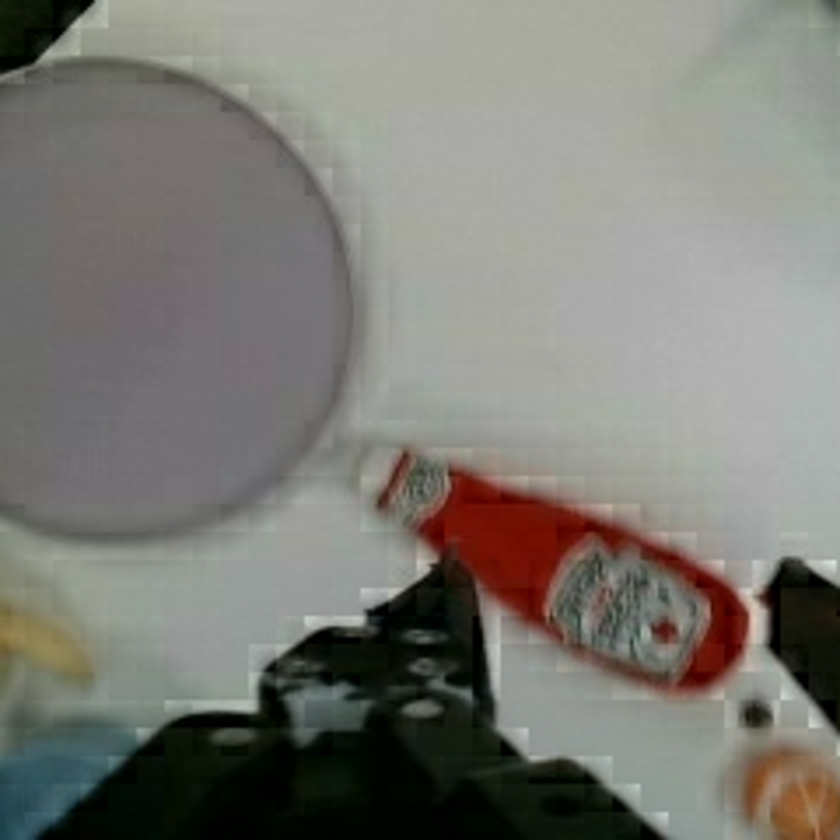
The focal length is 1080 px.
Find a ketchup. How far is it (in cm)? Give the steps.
Pixel: (561, 568)
Edges: (391, 484), (735, 656)
Span in pixels = √((735 − 391)² + (656 − 484)²) = 385 px
Physical span ≈ 18.2 cm
Distance = focal length × physical span / span in pixels = 1080 × 18.2 / 385 = 51.1 cm
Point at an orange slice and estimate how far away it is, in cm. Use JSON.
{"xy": [792, 792], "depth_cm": 53.7}
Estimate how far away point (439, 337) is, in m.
0.555
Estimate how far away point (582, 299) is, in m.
0.559
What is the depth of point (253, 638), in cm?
53.2
